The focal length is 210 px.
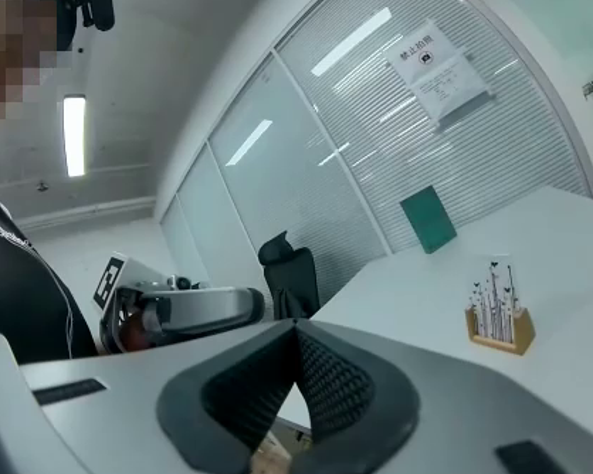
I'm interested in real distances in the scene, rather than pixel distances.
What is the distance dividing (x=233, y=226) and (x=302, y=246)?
84.1 centimetres

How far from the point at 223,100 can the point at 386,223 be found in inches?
70.02

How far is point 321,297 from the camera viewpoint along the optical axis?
162.4cm

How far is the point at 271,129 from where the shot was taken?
4.894 ft

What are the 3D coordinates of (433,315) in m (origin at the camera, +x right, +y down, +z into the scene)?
(0.328, 0.196, 0.457)

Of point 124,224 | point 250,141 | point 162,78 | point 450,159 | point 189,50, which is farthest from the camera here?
point 124,224

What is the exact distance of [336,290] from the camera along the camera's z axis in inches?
59.87

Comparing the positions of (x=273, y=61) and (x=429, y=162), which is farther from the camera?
(x=273, y=61)

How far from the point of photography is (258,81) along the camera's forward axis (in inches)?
56.73

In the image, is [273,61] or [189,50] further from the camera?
[189,50]

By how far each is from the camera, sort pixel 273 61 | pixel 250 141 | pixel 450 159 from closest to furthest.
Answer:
pixel 450 159 < pixel 273 61 < pixel 250 141

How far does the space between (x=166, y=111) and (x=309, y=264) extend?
9.716ft

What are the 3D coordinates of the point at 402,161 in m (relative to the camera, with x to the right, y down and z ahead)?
(0.566, -0.398, 1.026)

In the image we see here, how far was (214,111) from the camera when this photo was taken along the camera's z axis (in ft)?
5.967

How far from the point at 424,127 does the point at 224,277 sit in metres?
2.385

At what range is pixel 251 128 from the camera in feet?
5.294

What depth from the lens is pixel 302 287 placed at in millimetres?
1296

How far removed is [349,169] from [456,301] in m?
0.959

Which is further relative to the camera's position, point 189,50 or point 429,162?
point 189,50

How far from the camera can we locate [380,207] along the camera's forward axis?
46.10 inches

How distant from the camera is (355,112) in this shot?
1.093m

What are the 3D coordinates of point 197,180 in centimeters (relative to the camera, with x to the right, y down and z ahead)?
(-115.7, -64.2, 232.1)

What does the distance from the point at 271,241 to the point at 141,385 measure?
1.417 meters
